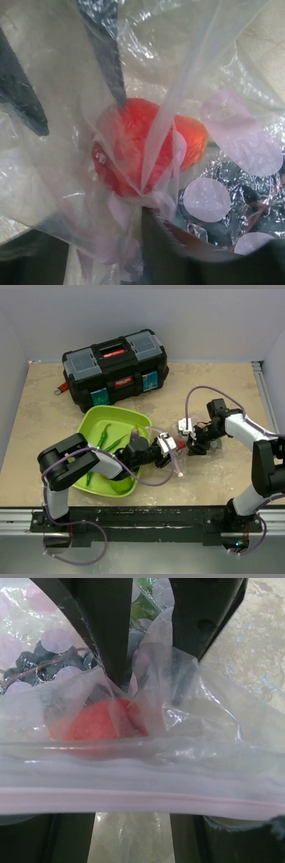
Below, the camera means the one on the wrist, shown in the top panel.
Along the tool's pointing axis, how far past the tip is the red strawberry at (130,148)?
approximately 2.5 centimetres

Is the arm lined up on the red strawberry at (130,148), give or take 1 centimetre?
no

